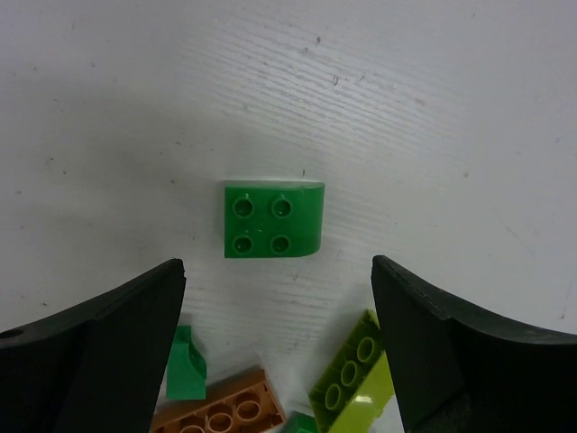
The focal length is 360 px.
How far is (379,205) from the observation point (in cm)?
18.2

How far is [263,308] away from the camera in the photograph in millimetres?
186

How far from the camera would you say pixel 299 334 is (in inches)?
7.63

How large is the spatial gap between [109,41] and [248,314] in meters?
0.138

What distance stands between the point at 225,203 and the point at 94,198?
0.060 meters

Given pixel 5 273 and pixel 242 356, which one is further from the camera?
pixel 242 356

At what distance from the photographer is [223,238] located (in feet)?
0.564

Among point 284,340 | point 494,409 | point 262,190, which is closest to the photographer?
point 494,409

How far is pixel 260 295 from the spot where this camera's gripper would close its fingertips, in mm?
41

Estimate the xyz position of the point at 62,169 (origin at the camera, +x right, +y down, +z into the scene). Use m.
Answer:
(-0.097, -0.021, 0.151)

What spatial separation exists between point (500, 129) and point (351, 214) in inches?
3.54

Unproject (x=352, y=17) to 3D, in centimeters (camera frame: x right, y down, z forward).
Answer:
(2.7, -8.9, 15.6)

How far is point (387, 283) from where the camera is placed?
124 millimetres

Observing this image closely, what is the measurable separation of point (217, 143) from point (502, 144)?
0.481 ft

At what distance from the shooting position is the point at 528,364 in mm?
51

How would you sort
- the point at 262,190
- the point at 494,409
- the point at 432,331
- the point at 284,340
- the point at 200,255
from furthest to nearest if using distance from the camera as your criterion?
the point at 284,340
the point at 200,255
the point at 262,190
the point at 432,331
the point at 494,409

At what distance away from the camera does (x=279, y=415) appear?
192 mm

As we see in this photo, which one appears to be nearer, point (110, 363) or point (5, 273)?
point (110, 363)

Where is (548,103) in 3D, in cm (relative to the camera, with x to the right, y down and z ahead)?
(13.5, -6.1, 18.4)

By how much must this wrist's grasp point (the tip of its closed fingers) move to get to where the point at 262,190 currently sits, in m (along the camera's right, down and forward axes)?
(-0.006, -0.031, 0.001)

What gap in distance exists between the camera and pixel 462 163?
18.4cm

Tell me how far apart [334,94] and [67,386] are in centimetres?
14.5

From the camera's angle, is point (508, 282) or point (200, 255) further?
point (508, 282)

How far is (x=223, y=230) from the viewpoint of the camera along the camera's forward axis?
17.1 cm

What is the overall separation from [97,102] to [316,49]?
0.315 feet

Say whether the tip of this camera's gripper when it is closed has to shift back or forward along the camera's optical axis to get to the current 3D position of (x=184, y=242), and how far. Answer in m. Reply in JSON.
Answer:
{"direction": "forward", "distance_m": 0.020}

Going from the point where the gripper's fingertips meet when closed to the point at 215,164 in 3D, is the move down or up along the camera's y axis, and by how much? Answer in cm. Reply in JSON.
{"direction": "up", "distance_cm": 4.4}
